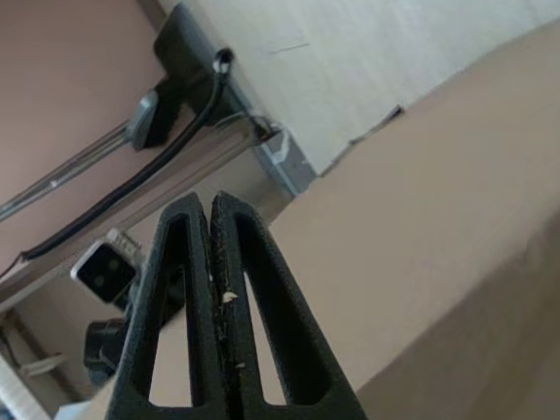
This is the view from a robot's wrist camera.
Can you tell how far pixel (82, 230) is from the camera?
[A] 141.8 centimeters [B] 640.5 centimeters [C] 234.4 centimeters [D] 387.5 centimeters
A
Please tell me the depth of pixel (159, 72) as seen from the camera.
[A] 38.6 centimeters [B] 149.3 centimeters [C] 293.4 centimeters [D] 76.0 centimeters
B
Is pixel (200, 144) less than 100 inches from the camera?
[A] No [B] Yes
B
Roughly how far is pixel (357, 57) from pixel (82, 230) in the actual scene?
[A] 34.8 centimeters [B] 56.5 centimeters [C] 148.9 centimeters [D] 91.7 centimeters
D
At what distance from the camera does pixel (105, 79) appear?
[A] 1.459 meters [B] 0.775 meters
A
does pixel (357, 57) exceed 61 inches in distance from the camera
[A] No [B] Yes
A
